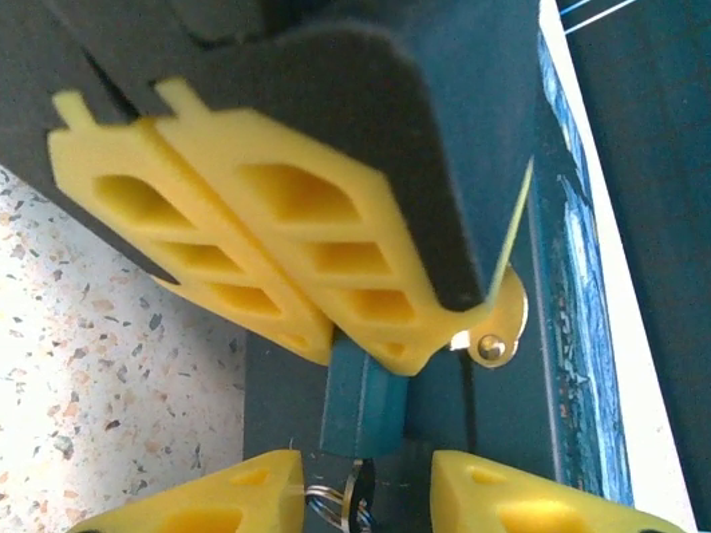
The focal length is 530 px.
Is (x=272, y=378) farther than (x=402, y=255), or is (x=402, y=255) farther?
(x=272, y=378)

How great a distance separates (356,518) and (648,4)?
1.698 feet

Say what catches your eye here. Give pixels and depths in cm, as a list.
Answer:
- key (358, 497): 9.6 cm
- padlock (364, 397): 8.5 cm

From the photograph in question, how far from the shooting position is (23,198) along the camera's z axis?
0.427ft

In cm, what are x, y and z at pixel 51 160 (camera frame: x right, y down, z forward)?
(-3.2, -1.1, 5.6)

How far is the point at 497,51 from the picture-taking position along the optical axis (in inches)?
1.80

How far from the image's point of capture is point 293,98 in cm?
3.8

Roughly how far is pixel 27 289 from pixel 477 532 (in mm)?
117

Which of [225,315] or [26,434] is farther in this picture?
[26,434]

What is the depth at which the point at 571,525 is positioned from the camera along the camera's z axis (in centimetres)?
6.8

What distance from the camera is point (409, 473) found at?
0.337 feet

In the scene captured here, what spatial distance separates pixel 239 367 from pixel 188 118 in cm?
13.1

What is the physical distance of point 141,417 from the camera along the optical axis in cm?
13.9

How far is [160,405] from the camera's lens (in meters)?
0.14

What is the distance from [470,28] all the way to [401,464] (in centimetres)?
8.6

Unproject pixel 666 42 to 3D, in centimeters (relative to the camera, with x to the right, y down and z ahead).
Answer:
(26.9, -19.4, 45.2)

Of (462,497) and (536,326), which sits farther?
(536,326)

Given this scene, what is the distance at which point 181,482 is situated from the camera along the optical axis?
14.3 cm
